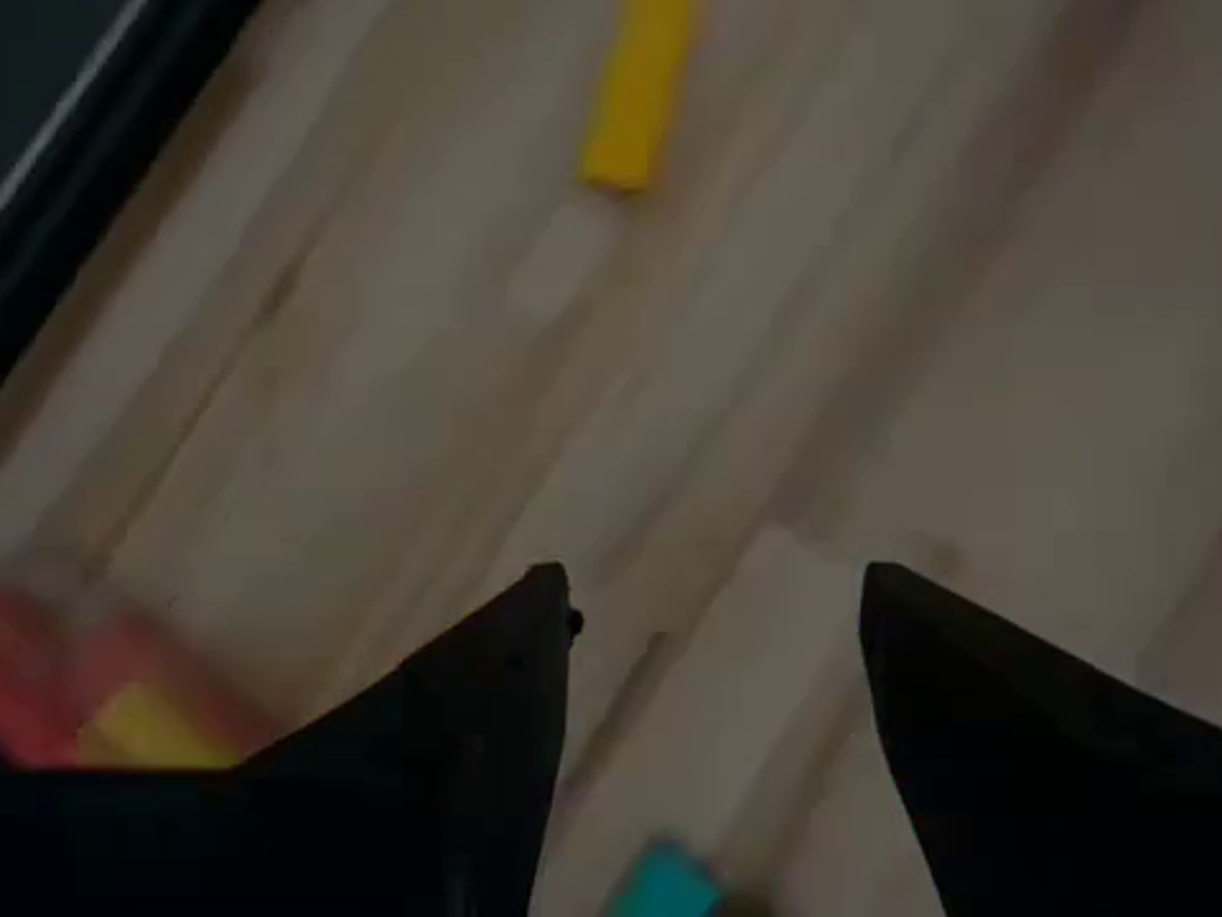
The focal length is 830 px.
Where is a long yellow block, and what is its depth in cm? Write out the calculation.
Position in the image: (655, 39)
Edge pixels: (604, 81), (675, 101)
Size in the image = sqrt((675 - 604)**2 + (101 - 81)**2) = 74 px
True size ~ 2.5 cm
Distance = focal length * true size / size in the image = 830 * 2.5 / 74 = 28.0 cm
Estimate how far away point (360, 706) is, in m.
0.068
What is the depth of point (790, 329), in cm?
28.5
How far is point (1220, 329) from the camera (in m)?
0.285
